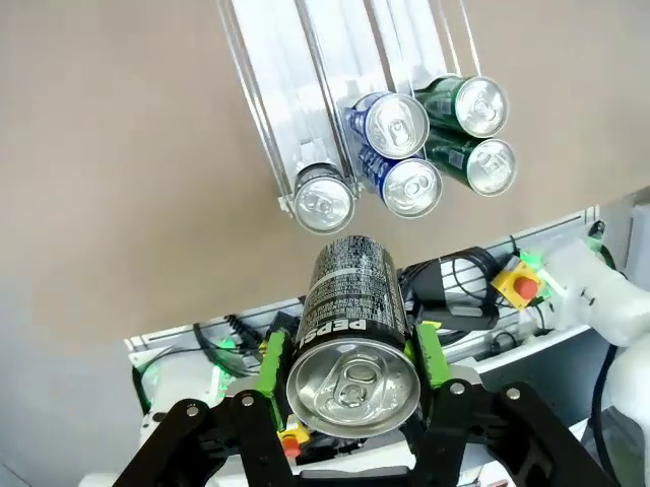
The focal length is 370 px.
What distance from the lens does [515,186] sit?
454mm

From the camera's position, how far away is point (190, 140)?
399mm

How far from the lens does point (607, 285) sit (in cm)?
50.8

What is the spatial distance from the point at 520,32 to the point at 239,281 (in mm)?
498

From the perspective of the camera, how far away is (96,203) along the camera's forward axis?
419mm

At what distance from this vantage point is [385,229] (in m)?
0.47

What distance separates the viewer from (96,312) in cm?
48.6

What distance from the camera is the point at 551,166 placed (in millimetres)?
445

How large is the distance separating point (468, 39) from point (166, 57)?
0.36 m

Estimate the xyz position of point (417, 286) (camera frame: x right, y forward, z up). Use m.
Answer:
(0.173, 0.661, -0.074)

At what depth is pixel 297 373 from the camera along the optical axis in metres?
0.13

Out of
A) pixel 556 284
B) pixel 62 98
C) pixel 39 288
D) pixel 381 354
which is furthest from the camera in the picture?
pixel 556 284

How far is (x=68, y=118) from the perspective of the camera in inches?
14.49

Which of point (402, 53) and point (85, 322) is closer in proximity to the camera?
point (402, 53)

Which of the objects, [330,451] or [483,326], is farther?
[330,451]

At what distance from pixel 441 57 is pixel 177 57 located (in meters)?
0.30

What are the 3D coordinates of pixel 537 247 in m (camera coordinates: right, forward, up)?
(0.433, 0.661, -0.001)

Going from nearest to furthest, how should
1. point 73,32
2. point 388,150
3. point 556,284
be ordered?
point 388,150 < point 73,32 < point 556,284

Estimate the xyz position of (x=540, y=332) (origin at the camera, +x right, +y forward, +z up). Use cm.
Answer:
(49.7, 72.8, -19.7)

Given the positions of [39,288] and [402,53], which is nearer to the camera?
[402,53]

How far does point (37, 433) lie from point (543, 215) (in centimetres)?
319.4

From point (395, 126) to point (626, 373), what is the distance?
467mm

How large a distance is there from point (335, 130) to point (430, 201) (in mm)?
156
